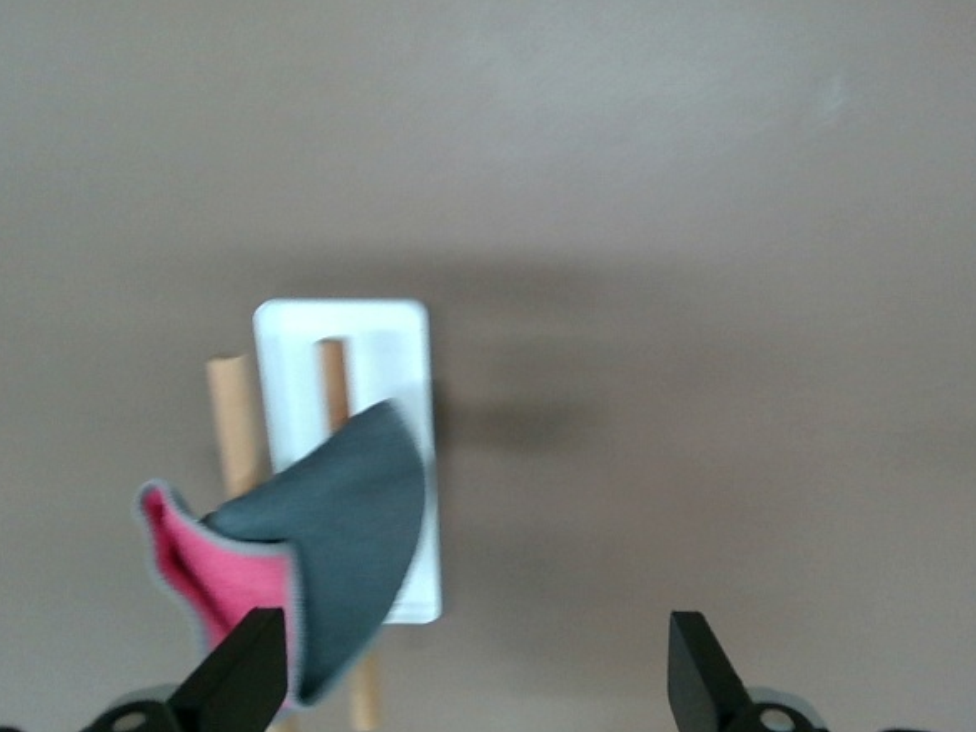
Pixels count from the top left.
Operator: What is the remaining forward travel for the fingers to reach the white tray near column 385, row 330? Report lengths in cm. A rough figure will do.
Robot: 25 cm
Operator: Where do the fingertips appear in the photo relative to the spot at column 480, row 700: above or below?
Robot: Above
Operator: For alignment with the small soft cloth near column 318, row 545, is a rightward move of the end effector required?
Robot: No
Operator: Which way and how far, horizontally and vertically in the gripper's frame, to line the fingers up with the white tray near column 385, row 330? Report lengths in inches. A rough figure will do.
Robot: Left: 3 in, up: 3 in
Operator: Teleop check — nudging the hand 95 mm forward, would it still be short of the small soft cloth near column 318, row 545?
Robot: Yes
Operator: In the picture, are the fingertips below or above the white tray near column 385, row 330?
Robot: Below
